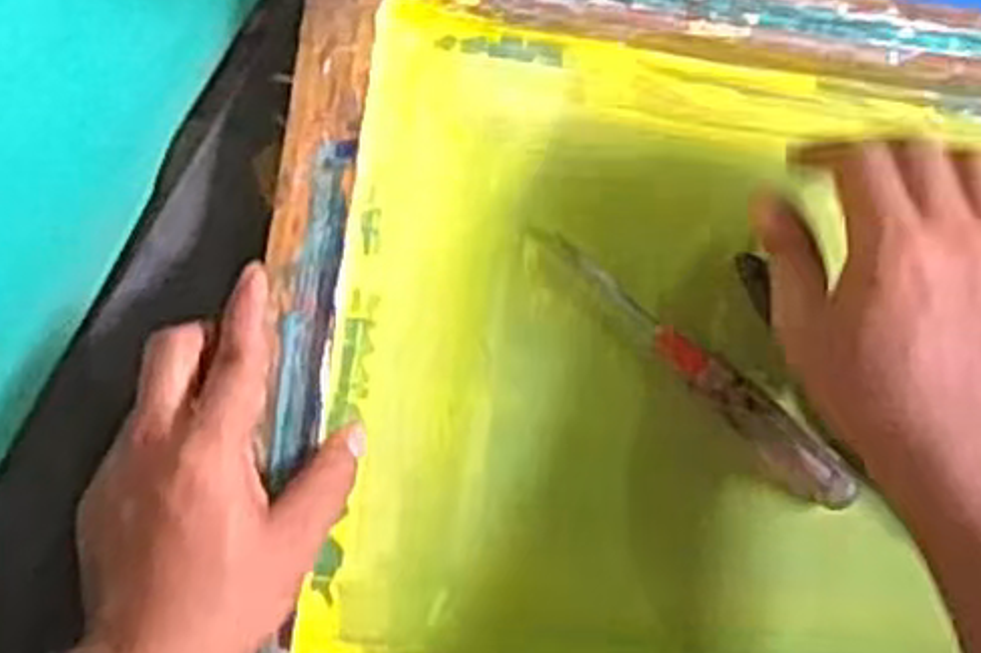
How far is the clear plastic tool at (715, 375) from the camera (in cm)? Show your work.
Opposite edges: (560, 233), (844, 509)
Physical size parallel to the image plane ≈ 17.4 cm
Size in pixels = √((844 − 560)² + (509 − 233)²) = 396 px
Focal length ≈ 1400 px
Distance from the camera = focal length × physical size ÷ size in pixels = 1400 × 17.4 ÷ 396 = 61.5 cm
